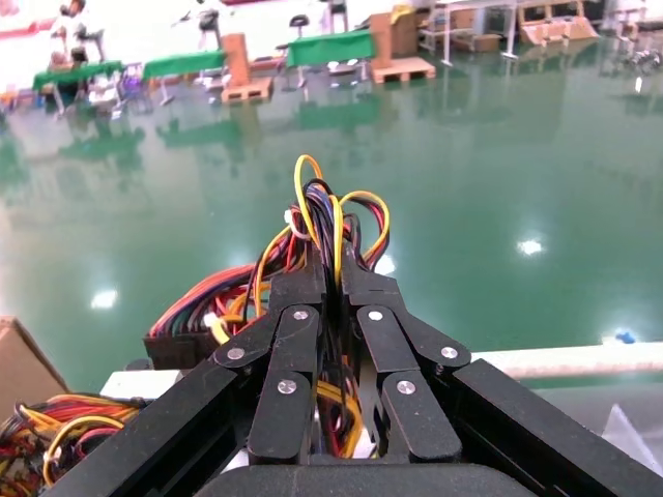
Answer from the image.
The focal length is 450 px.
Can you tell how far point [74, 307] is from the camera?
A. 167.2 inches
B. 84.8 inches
B. 84.8 inches

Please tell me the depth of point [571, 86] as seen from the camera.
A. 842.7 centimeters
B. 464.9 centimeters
B. 464.9 centimeters

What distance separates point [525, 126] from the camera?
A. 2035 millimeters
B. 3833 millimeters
B. 3833 millimeters

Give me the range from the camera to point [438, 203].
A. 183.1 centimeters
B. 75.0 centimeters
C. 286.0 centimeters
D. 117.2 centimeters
C. 286.0 centimeters

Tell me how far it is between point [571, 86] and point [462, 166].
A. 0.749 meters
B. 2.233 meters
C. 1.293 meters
B. 2.233 meters

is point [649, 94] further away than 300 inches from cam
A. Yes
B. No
B. No

